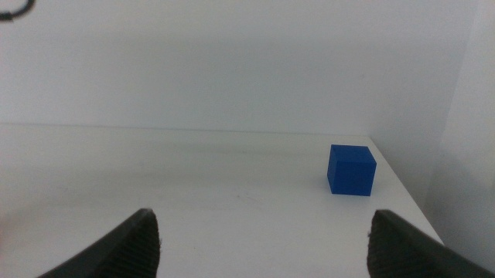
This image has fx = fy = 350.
Looking at the image, how far left or right of the fingertips is the blue cube?
[A] 0.134m to the right
[B] 0.134m to the left
Answer: [A]
Quick check: fingertips to the blue cube, along the approach axis, how far?
[A] 0.328m
[B] 0.471m
Answer: [A]
